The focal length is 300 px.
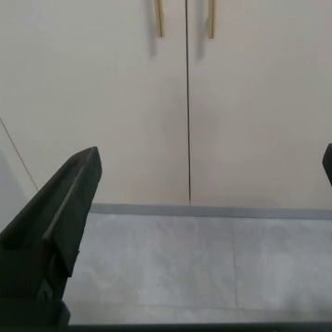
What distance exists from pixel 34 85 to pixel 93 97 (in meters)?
0.104

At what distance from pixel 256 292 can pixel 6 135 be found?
655mm

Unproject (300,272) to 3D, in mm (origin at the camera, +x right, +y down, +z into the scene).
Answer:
(341, 268, 727)

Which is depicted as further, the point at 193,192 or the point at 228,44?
the point at 193,192

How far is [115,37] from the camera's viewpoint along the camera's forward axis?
47.6cm

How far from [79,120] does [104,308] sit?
0.434 metres

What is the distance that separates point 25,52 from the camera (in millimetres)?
515

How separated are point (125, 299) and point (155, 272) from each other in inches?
3.64

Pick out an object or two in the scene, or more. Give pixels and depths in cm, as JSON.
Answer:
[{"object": "paired cabinet doors", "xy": [188, 102], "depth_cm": 53.2}]

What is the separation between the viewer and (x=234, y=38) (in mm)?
453

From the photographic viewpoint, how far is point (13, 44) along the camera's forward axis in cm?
50.8

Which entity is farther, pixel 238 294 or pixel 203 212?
pixel 203 212

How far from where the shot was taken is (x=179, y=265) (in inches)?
30.14

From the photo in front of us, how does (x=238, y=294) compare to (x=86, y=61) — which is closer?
(x=86, y=61)

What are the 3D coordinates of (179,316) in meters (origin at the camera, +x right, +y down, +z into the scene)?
(0.032, 0.344, 0.682)

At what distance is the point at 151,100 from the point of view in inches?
21.34

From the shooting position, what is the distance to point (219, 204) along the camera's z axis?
2.350 ft

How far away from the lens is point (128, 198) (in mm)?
741
